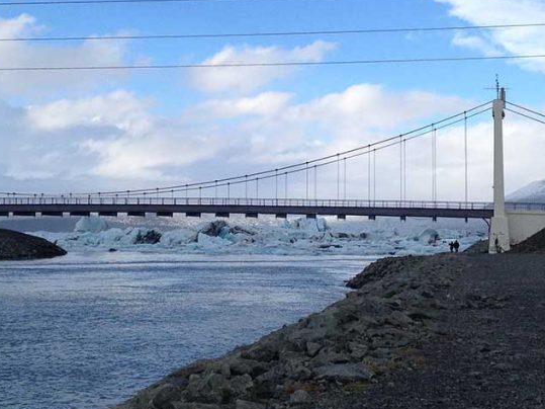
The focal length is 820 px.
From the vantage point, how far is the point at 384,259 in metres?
48.7

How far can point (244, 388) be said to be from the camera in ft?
29.4

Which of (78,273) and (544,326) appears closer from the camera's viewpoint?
(544,326)

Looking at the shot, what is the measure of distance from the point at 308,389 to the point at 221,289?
2814 centimetres

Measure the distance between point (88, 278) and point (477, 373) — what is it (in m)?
38.4

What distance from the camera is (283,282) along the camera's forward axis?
41.1 meters

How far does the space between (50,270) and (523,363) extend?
4887cm

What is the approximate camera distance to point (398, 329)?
506 inches

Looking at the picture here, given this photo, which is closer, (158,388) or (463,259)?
(158,388)

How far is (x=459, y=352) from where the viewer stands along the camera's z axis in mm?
10610

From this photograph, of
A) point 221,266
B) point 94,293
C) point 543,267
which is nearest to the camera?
point 543,267

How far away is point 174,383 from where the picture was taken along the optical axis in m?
10.8

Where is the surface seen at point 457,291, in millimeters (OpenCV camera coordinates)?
(4600, 2150, 20410)

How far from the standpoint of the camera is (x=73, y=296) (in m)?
32.5

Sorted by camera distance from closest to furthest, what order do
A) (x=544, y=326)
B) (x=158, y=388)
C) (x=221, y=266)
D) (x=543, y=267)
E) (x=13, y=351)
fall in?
(x=158, y=388), (x=544, y=326), (x=13, y=351), (x=543, y=267), (x=221, y=266)

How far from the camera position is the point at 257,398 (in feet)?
28.1

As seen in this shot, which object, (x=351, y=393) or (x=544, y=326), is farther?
(x=544, y=326)

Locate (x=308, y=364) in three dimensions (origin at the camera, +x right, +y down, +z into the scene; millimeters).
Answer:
(428, 1871, 9661)

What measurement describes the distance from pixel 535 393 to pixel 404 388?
1.28m

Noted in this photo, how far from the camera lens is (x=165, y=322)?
22.4 meters

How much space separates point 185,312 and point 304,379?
54.5 feet

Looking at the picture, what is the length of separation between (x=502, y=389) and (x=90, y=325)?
15604mm

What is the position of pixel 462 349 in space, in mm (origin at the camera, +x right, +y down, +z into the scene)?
(2508, 1913, 10850)
